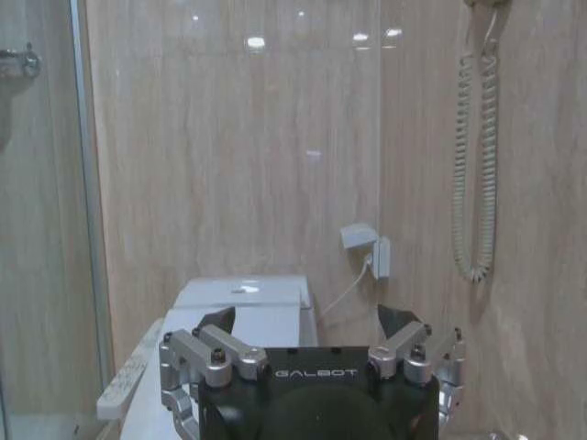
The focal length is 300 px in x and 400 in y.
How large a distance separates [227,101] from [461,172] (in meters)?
0.843

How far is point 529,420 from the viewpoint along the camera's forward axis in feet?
1.182

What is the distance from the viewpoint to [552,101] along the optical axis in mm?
334

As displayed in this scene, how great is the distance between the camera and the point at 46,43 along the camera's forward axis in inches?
39.79

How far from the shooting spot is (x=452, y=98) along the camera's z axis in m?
0.556

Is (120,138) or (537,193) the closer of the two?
(537,193)

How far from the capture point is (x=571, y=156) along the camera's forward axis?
309 millimetres

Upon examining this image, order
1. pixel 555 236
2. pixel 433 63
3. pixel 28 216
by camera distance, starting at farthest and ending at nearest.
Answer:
pixel 28 216
pixel 433 63
pixel 555 236

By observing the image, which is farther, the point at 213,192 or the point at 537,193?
the point at 213,192

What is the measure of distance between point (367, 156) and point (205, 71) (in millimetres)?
627

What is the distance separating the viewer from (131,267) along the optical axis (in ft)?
3.756

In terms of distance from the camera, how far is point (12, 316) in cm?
94.4

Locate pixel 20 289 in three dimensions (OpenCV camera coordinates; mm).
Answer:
(-915, 161, 967)

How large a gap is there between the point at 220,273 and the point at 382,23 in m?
0.902

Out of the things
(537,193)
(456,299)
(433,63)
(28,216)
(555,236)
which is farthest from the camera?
(28,216)

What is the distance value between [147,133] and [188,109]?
0.557 feet

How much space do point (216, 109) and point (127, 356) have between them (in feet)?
2.651

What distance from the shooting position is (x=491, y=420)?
0.433 m

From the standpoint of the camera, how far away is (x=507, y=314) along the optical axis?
0.403 m

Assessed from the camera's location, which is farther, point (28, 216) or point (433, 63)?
point (28, 216)

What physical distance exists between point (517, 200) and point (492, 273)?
0.092m

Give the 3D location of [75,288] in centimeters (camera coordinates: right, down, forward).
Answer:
(-83.5, 18.1, 110.3)

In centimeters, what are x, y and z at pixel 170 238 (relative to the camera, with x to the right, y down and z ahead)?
(-48.4, 4.1, 112.8)
